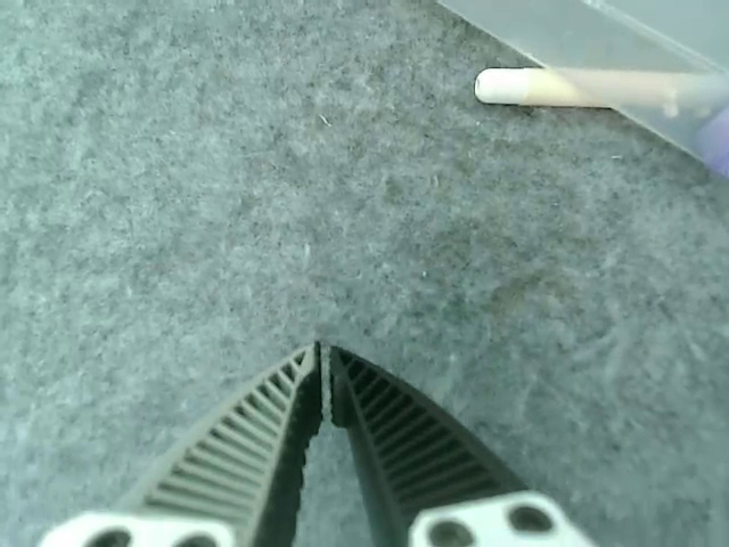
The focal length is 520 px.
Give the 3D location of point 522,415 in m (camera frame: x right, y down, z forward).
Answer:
(0.051, 0.045, 0.159)

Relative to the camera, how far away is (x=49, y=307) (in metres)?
0.162

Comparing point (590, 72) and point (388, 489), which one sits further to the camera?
point (590, 72)

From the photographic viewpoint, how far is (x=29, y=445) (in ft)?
0.518

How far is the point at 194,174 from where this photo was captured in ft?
0.551

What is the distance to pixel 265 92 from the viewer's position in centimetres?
17.2

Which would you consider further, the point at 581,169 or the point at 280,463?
the point at 581,169

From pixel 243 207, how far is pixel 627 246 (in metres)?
0.123

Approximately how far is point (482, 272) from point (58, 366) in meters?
0.135

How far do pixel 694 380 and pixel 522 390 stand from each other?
5.4 cm

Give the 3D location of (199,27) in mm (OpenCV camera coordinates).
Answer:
(-52, -80, 174)

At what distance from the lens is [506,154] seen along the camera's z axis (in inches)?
6.61

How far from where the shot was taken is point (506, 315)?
16.2 centimetres

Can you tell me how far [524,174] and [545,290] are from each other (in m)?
0.037

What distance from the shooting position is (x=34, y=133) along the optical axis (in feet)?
0.555

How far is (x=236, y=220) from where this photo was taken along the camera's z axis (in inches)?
6.55

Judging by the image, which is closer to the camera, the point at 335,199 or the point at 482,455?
the point at 482,455

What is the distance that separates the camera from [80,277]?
164 mm

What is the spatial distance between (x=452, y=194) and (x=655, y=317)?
0.074 metres

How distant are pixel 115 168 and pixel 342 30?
8.7cm

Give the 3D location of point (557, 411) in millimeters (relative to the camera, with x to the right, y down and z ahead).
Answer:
(62, 44, 159)
